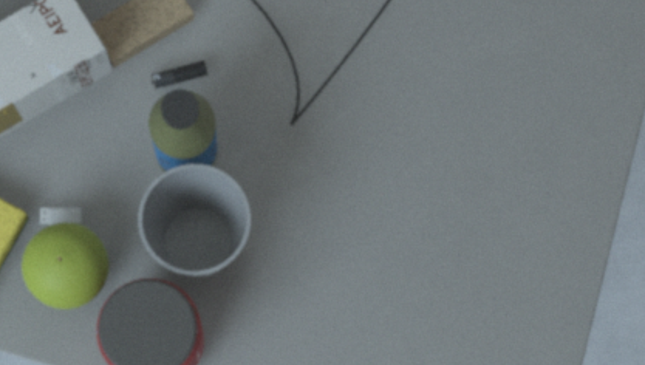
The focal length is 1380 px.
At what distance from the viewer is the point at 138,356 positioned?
3.553 ft

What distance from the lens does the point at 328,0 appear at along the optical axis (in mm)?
1282

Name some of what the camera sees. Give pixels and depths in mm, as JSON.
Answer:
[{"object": "bottle", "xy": [183, 130], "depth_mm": 1108}, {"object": "battery", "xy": [178, 75], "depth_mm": 1245}]

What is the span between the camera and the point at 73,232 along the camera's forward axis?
1.16 m

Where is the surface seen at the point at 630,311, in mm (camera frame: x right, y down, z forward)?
(434, 183, 1991)

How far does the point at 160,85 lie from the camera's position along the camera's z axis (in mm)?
1245

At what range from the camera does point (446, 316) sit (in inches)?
48.43

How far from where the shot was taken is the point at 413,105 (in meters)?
1.27

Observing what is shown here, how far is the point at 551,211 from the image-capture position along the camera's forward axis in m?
1.25

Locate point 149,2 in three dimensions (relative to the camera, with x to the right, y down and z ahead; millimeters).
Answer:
(-157, -163, 1249)

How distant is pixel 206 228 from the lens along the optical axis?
1.23m
